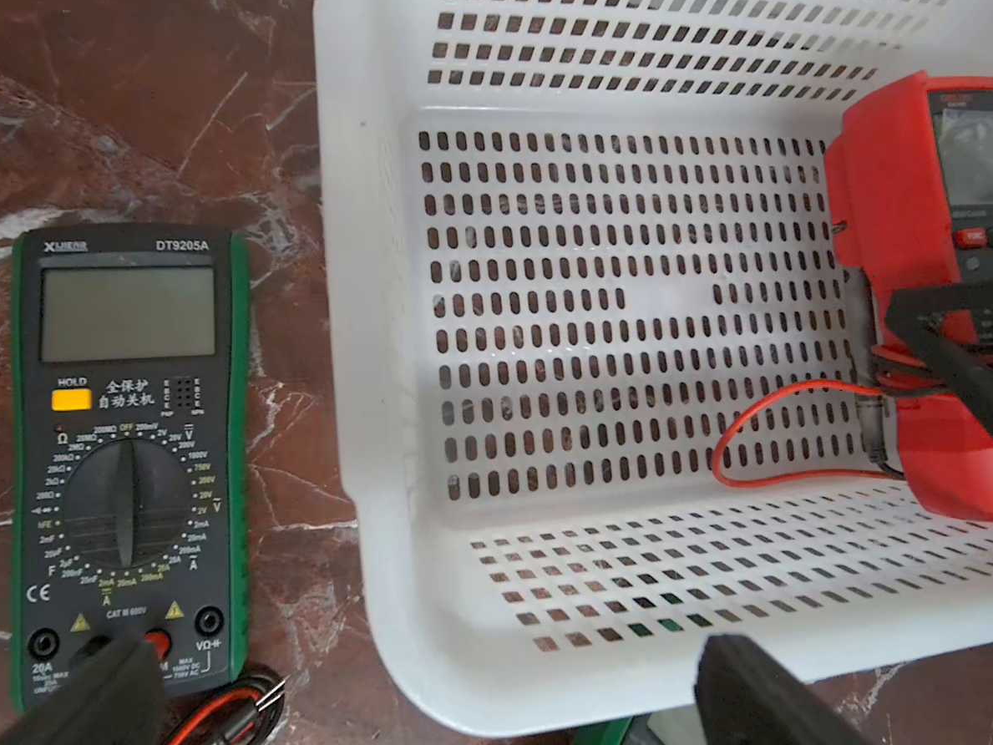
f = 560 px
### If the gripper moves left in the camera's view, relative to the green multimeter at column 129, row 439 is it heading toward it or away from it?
Toward it.

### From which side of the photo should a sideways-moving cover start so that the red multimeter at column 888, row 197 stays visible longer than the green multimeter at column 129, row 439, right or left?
Left.

